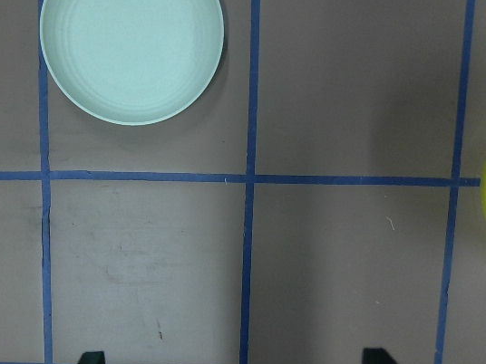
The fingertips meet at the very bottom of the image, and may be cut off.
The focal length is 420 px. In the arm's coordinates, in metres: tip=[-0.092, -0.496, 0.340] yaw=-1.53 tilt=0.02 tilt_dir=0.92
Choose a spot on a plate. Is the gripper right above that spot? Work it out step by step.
Plate: at (132, 56)
Going straight down, the gripper lands at: (212, 230)
Gap right in the image ≈ -0.088 m
Gap up in the image ≈ 0.201 m
Image right, in the arm's axes = (cos(yaw), sin(yaw)) = (cos(-1.53), sin(-1.53)) = (0.041, -0.999)
Image up, in the arm's axes = (-sin(yaw), cos(yaw)) = (0.999, 0.041)
Move = gap right × image right + gap up × image up = -0.088 × (0.041, -0.999) + 0.201 × (0.999, 0.041) = (0.197, 0.096) m
Target = tip + move = (-0.092, -0.496) + (0.197, 0.096) = (0.105, -0.400) m
Distance to move = √(0.197² + 0.096²) = 0.219 m
Lined up (within 0.02 m)? 0.219 ≥ 0.02, so no
